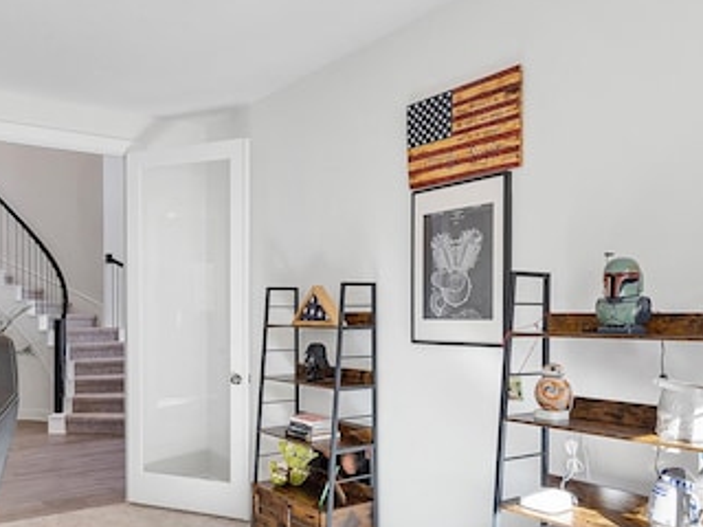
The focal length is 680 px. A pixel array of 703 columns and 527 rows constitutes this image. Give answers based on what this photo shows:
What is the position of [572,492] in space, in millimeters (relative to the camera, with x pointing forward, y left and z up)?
(2246, -693, -740)

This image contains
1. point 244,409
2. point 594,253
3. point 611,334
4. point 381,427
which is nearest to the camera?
point 611,334

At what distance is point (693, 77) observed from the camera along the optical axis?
2186 mm

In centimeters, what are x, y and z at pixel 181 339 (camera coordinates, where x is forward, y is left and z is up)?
(405, 104, -46)

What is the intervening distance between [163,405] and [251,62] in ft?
6.70

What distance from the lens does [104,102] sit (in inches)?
153

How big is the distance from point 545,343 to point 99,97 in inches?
109

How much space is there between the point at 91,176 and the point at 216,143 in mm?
4646

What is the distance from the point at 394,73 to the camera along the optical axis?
10.3ft

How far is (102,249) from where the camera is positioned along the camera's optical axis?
26.0 ft

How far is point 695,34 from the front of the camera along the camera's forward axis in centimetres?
219

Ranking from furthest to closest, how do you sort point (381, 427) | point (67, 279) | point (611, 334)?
1. point (67, 279)
2. point (381, 427)
3. point (611, 334)

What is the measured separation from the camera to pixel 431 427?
2.89 meters

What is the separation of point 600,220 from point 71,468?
4.20 meters

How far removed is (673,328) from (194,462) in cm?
291

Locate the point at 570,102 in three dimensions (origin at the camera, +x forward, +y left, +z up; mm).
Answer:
(2478, -707, 524)

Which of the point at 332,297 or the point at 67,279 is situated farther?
the point at 67,279

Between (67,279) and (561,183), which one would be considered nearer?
(561,183)

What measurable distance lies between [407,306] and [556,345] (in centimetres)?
74

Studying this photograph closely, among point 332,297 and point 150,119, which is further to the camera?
point 150,119

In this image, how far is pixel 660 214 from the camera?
7.29ft

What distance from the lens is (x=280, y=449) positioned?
3371 mm

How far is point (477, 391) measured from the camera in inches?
107
